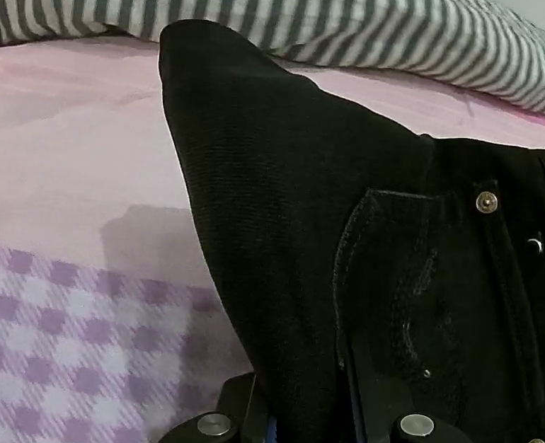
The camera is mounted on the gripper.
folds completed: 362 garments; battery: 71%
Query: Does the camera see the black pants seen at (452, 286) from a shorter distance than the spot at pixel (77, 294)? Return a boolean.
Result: true
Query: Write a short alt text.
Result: A black garment with a stitched pocket and metal buttons lies on pink and purple checked fabric beside striped cloth.
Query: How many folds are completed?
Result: 362 garments
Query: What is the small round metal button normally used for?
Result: It is normally used for fastening clothing.
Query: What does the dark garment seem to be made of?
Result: It seems to be made of a woven fabric, possibly denim.
